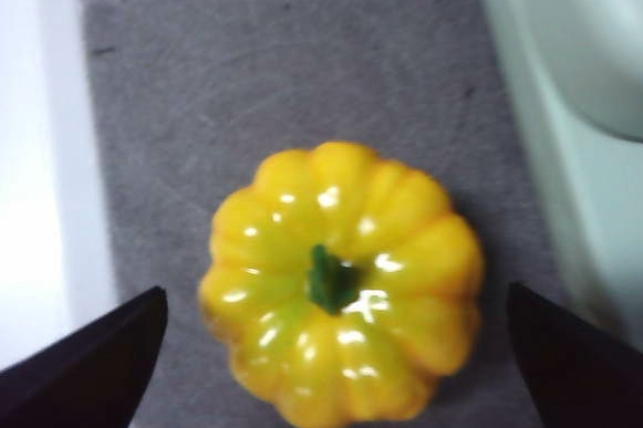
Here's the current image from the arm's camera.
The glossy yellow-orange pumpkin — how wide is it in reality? 7.2 cm
